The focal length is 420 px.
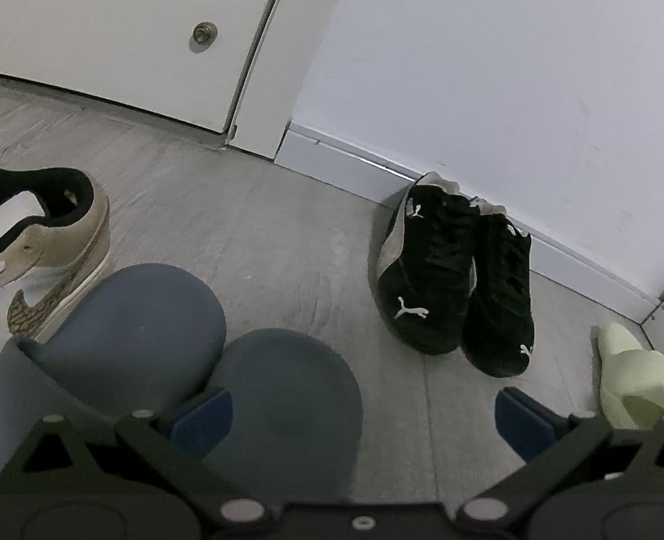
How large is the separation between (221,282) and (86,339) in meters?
0.140

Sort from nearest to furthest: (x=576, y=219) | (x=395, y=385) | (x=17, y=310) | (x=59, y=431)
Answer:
1. (x=59, y=431)
2. (x=17, y=310)
3. (x=395, y=385)
4. (x=576, y=219)

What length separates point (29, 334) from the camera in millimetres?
207

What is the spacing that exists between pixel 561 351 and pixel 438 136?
332 millimetres

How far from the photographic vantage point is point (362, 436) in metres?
0.285

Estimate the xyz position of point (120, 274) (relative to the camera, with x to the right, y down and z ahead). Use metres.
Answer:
(-0.161, 0.002, 0.285)

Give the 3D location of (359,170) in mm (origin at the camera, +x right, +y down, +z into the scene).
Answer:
(36, -136, 555)

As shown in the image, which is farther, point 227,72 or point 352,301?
point 227,72

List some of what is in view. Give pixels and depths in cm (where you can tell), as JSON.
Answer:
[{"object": "white door", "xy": [80, 2], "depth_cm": 41.3}, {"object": "green slides", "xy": [637, 381]}]

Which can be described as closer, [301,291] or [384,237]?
[301,291]

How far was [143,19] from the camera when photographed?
0.439 m

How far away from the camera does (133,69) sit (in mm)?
482

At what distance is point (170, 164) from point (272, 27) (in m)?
0.209

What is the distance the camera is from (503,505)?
0.181 feet

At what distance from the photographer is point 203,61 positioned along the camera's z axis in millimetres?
479

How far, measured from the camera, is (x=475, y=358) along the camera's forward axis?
400mm

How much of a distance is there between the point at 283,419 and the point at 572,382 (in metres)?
0.379

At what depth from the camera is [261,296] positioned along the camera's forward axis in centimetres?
36.0
